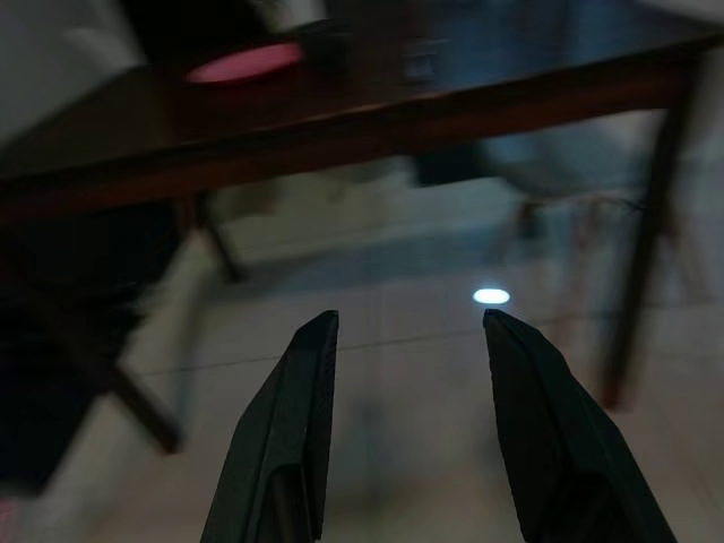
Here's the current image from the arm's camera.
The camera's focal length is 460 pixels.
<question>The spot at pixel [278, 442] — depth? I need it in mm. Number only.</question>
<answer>71</answer>
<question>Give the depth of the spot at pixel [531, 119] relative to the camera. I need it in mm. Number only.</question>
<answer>542</answer>
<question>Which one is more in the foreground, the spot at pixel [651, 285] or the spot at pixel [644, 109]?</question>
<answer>spot at pixel [644, 109]</answer>
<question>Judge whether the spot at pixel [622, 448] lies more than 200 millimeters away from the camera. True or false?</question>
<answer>false</answer>
